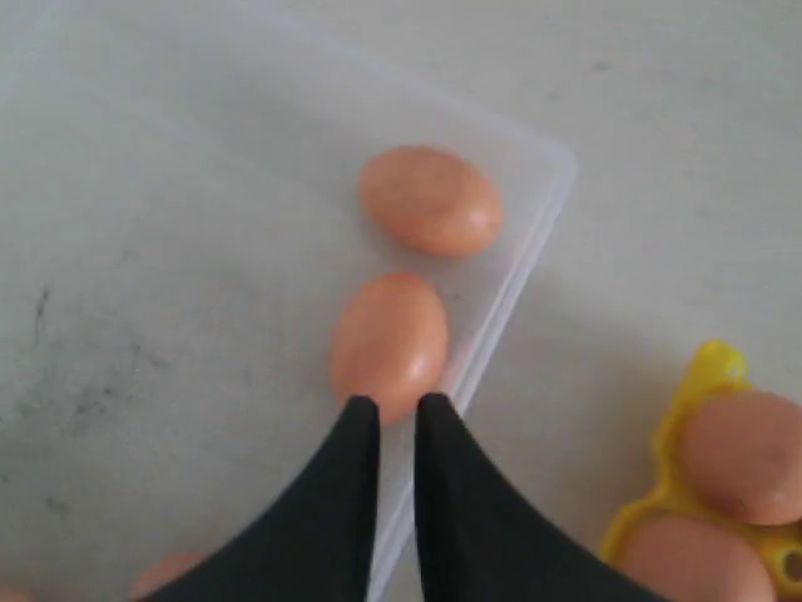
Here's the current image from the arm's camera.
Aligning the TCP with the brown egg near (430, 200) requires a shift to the right.
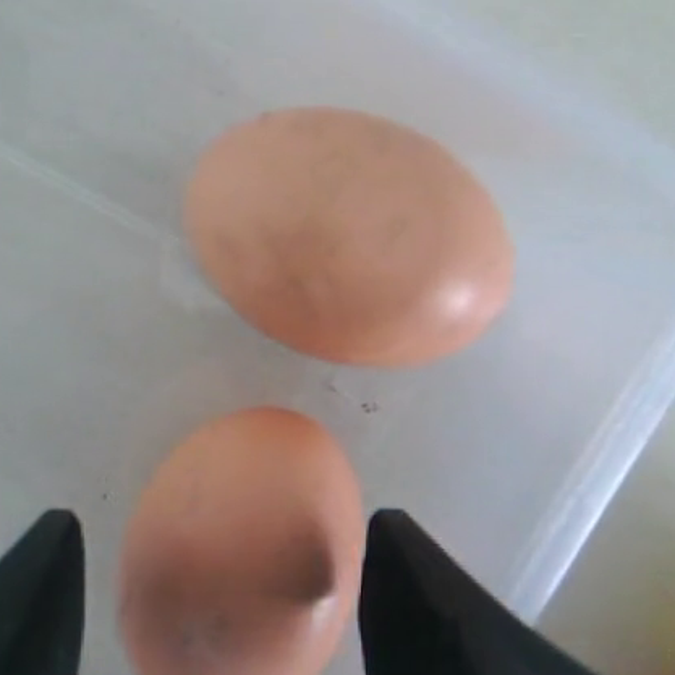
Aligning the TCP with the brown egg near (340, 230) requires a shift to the right.
